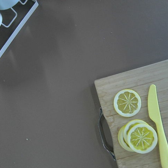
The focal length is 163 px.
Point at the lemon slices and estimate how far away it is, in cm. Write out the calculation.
Location: (127, 102)
Edges: (113, 103), (141, 103)
Size in the image = 141 − 113 = 28 px
Actual size ≈ 5.8 cm
Distance = focal length × actual size ÷ size in the image = 163 × 5.8 ÷ 28 = 33.8 cm
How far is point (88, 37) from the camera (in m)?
0.397
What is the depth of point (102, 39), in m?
0.393
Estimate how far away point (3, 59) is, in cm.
40.8
